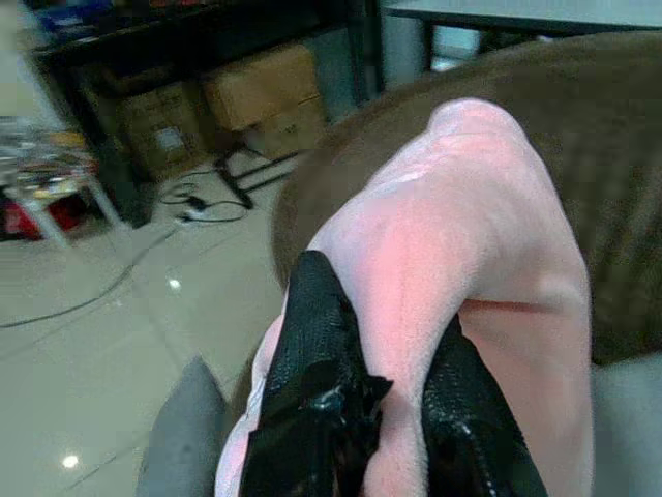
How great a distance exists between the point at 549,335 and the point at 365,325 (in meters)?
0.078

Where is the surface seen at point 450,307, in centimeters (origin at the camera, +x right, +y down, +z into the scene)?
(1.8, 1.0, 6.6)

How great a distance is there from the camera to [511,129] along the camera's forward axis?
6.93 inches

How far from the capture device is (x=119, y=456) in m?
0.970

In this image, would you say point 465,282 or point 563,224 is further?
point 563,224

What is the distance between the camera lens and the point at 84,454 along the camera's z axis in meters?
0.987

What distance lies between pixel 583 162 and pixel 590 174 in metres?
0.017

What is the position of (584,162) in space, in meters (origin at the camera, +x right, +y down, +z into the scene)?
(0.306, -0.101, 0.513)

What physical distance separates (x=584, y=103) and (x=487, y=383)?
0.566 metres

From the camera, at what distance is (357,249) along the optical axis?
0.074 metres

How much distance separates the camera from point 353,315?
0.214ft

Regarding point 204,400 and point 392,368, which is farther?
point 204,400

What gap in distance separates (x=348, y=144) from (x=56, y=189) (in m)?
1.312

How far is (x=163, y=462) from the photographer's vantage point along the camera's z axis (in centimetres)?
57.5

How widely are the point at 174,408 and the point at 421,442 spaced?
2.198ft

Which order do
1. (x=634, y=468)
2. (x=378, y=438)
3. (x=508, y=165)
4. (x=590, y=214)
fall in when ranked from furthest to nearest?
1. (x=590, y=214)
2. (x=634, y=468)
3. (x=508, y=165)
4. (x=378, y=438)

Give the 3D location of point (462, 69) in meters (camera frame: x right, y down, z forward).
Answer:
(0.187, -0.253, 0.609)

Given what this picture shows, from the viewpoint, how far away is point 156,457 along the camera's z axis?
591mm

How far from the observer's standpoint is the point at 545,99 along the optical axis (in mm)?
536

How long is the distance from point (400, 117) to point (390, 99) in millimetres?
42

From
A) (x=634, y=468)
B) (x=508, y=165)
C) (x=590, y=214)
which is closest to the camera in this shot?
(x=508, y=165)

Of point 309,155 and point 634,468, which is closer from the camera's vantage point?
point 634,468

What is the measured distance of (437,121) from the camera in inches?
7.45
